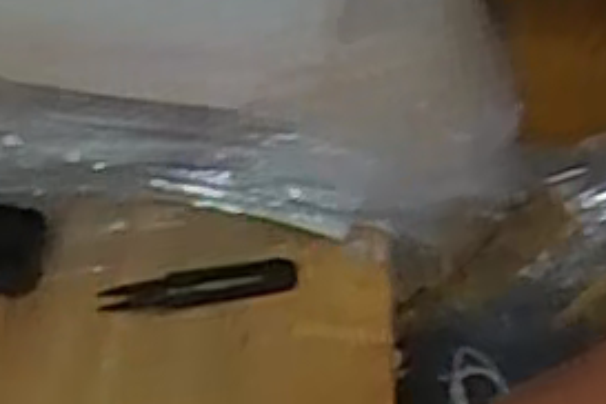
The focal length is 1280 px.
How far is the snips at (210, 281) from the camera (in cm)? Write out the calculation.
Edges: (99, 302), (298, 274)
True size ≈ 10.2 cm
Size in the image = √((298 - 99)² + (302 - 274)²) = 201 px
Depth = focal length · true size / size in the image = 1280 · 10.2 / 201 = 65.0 cm
